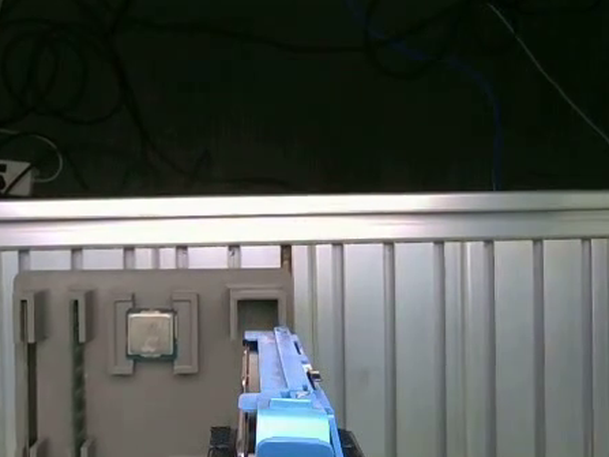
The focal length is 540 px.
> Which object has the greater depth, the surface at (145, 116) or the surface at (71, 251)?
surface at (145, 116)
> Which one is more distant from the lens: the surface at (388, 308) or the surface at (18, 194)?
surface at (18, 194)
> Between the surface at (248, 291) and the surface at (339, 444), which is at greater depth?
surface at (248, 291)
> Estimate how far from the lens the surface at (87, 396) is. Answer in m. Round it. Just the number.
0.38
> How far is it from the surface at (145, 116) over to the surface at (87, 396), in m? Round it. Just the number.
0.94
